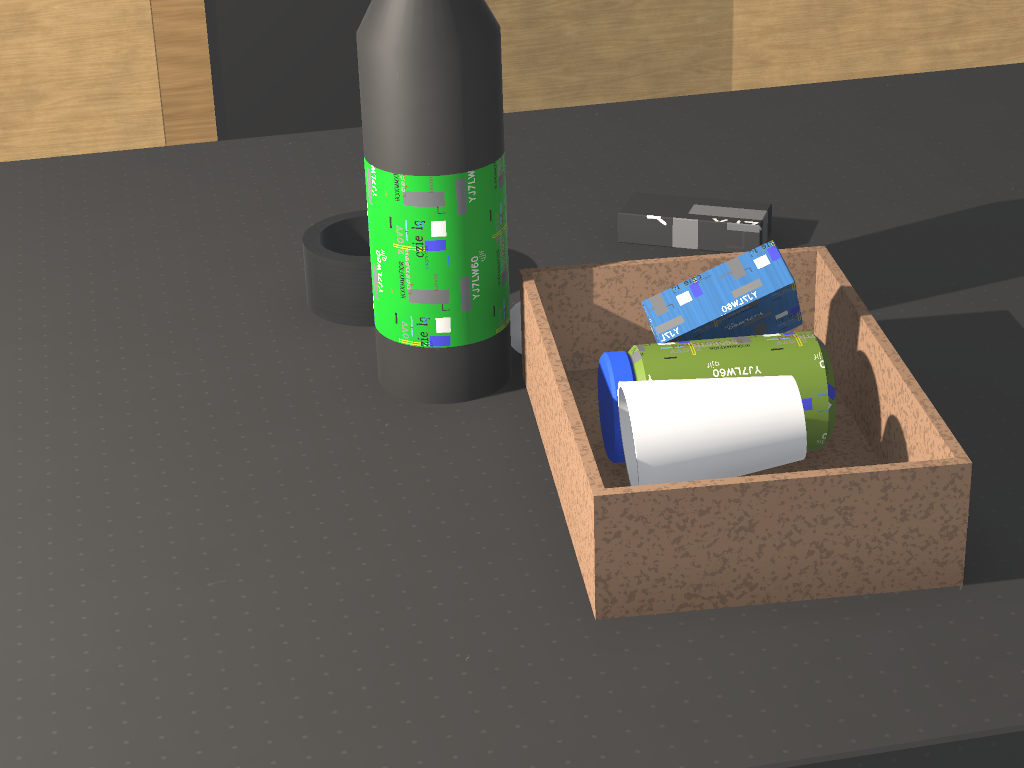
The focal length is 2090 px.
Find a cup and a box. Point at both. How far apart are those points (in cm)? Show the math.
Cup: at (709, 427), depth ≈ 114.8 cm
Box: at (729, 300), depth ≈ 123.8 cm
Gap in the image plane ≈ 7.6 cm
Depth gap = 123.8 - 114.8 = 9.0 cm
Straight-line distance = sqrt(gap in the image plane^2 + depth gap^2) = sqrt(7.6^2 + 9.0^2) = 11.8 cm
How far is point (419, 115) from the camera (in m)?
1.25
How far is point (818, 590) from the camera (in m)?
1.11
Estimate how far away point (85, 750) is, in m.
1.01
